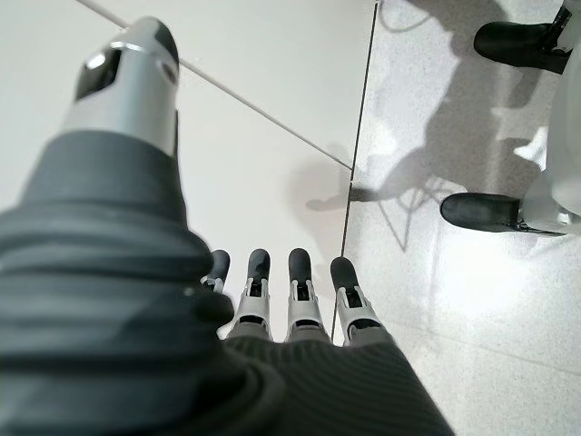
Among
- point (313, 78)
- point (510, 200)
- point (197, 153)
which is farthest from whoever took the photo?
point (510, 200)

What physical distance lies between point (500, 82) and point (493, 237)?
285 mm

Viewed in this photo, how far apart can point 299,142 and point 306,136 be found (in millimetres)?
23

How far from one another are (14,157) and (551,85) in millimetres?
730

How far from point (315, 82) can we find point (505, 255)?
0.460 meters

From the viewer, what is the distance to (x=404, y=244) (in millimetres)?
588

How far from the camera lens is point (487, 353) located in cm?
52.5

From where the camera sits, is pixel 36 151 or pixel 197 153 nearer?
pixel 36 151

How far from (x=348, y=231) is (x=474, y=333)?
0.283m

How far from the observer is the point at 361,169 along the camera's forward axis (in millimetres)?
630

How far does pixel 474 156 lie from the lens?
1.804ft

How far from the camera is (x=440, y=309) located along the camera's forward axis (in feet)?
1.829

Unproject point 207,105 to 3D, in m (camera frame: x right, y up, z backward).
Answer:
(-0.050, 0.076, -0.228)

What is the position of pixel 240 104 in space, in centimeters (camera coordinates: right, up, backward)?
(-2.8, 8.9, -26.2)

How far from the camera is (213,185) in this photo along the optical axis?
24.2 centimetres

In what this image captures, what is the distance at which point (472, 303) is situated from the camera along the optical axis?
0.538 m

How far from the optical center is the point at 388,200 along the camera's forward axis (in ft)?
1.986

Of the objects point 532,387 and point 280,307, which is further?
point 532,387

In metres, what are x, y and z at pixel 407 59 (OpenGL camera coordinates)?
(0.284, 0.296, -0.609)

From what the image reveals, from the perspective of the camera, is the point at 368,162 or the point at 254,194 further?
the point at 368,162

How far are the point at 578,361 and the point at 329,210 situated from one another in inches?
18.50

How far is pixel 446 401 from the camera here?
54.3cm

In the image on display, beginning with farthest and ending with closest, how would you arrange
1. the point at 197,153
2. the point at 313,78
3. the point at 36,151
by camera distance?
the point at 313,78, the point at 197,153, the point at 36,151
